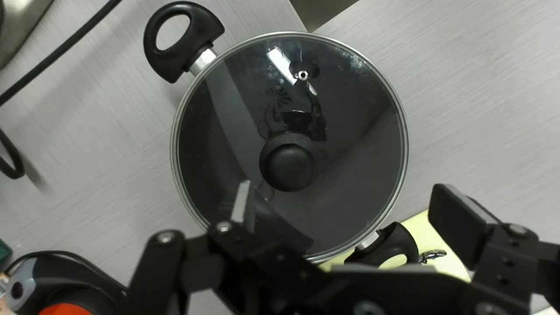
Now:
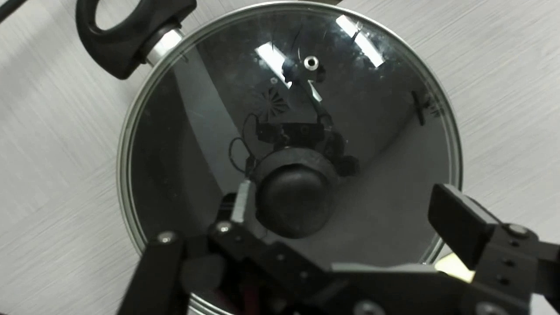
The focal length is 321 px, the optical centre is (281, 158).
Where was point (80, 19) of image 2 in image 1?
[146, 44]
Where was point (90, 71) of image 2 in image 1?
[140, 71]
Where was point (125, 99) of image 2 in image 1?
[169, 94]
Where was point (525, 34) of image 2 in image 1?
[478, 44]
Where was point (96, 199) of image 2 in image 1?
[144, 168]
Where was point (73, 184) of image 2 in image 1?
[127, 157]
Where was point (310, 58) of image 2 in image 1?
[302, 72]
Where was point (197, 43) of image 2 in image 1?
[225, 59]
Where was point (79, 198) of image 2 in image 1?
[131, 167]
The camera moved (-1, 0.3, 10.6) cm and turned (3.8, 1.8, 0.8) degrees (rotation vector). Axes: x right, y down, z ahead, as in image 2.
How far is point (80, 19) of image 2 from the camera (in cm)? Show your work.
In image 1: (146, 44)
Lens distortion: small
Corrected for the turn = (146, 44) rotated by (-3.8, -1.8, -0.8) degrees = (136, 68)
Disparity in x = 136 − 80 = 56 px
Pixels from centre = 136 − 281 = -145 px
Depth = (focal length × move right − pixels from centre × move ahead) ÷ disparity = (321 × (-1) − (-145) × 10.6) ÷ 56 = (-321 − (-1537)) ÷ 56 = 1216 ÷ 56 = 21.7 cm
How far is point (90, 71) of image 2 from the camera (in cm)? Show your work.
In image 1: (140, 71)
Lens distortion: small
Corrected for the turn = (140, 71) rotated by (-3.8, -1.8, -0.8) degrees = (129, 94)
Disparity in x = 129 − 90 = 39 px
Pixels from centre = 129 − 281 = -152 px
Depth = (focal length × move right − pixels from centre × move ahead) ÷ disparity = (321 × (-1) − (-152) × 10.6) ÷ 39 = (-321 − (-1611.2)) ÷ 39 = 1290.2 ÷ 39 = 33.1 cm
